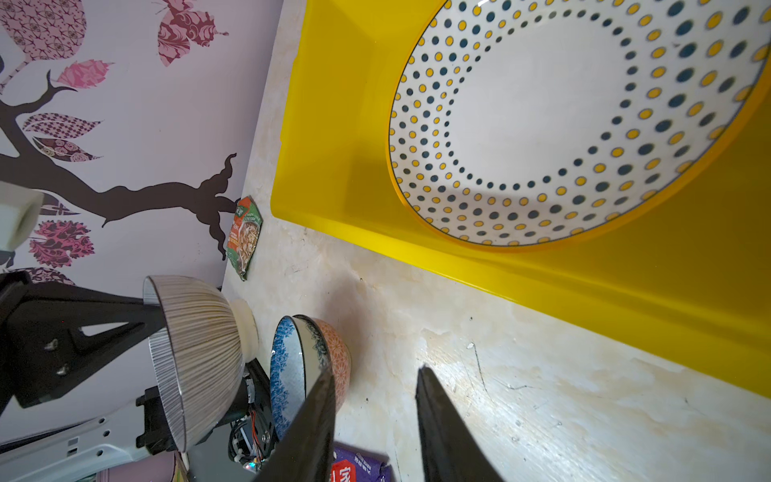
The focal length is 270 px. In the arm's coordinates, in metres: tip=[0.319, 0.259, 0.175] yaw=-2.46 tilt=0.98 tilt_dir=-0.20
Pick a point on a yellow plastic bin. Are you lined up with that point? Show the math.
Yellow plastic bin: pixel (665, 283)
Going straight down, the gripper lands at: (515, 335)
Gap right in the picture ≈ 0.087 m
Gap up in the picture ≈ 0.034 m
Picture right, in the arm's axes = (cos(yaw), sin(yaw)) = (cos(-2.46), sin(-2.46)) = (-0.777, -0.630)
Picture up, in the arm's axes = (-sin(yaw), cos(yaw)) = (0.630, -0.777)
Move = gap right × picture right + gap up × picture up = 0.087 × (-0.777, -0.630) + 0.034 × (0.630, -0.777) = (-0.046, -0.081) m
Goal = tip + move = (0.319, 0.259) + (-0.046, -0.081) = (0.273, 0.178) m
Distance to move = √((-0.046)² + (-0.081)²) = 0.093 m
Lined up (within 0.02 m)? 0.093 ≥ 0.02, so no
